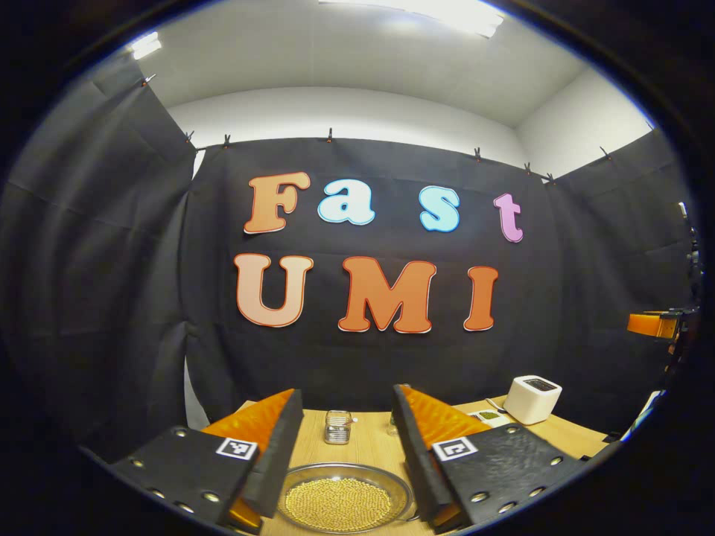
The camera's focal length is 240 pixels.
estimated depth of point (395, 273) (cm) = 86.3
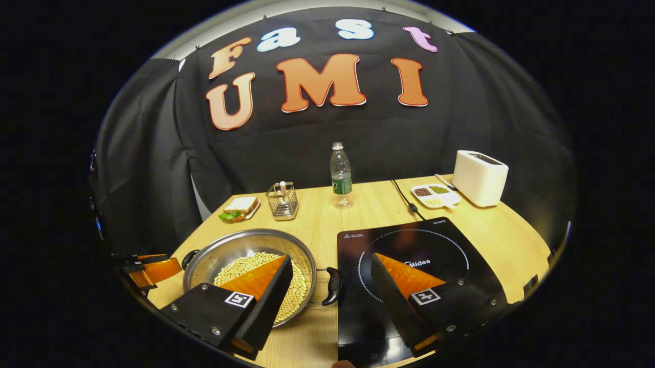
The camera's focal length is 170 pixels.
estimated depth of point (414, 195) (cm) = 51.1
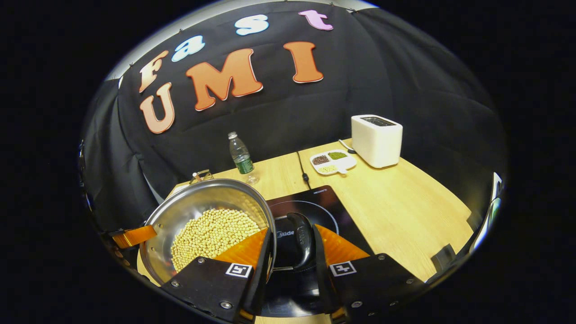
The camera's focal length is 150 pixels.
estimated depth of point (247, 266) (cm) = 7.0
